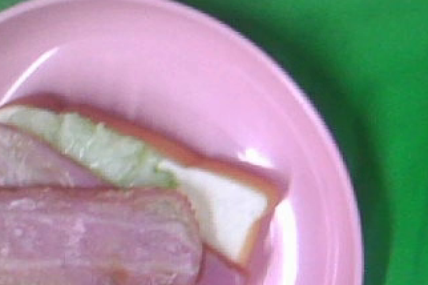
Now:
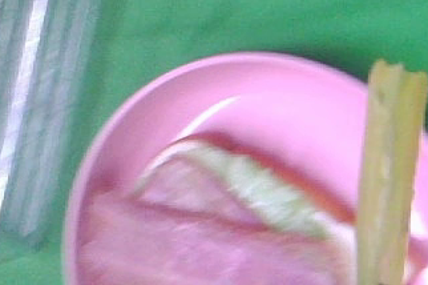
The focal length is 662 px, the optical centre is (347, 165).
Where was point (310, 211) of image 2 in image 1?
[155, 160]
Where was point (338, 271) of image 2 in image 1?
[193, 217]
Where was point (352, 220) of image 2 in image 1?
[202, 161]
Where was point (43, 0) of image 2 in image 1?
out of view
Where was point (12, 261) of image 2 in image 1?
out of view
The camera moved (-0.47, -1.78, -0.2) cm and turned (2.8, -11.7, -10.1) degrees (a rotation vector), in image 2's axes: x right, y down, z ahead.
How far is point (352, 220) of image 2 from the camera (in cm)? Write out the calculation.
Match in image 1: (202, 161)
Lens distortion: small
Without the rotation = (202, 161) rotated by (-2.8, 11.7, 10.1) degrees = (339, 180)
Parallax in y = 180 − 220 = -40 px
Pixels from centre = 180 − 165 = 15 px
Depth = (focal length × move down − pixels from centre × move ahead) / parallax = (662 × (-1.78) − 15 × (-0.2)) / (-40) = (-1178.36 − (-3)) / (-40) = -1175.36 / (-40) = 29.4 cm
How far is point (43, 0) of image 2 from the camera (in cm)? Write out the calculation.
Match in image 1: out of view, so can't triangulate
Depth ≈ 35.3 cm
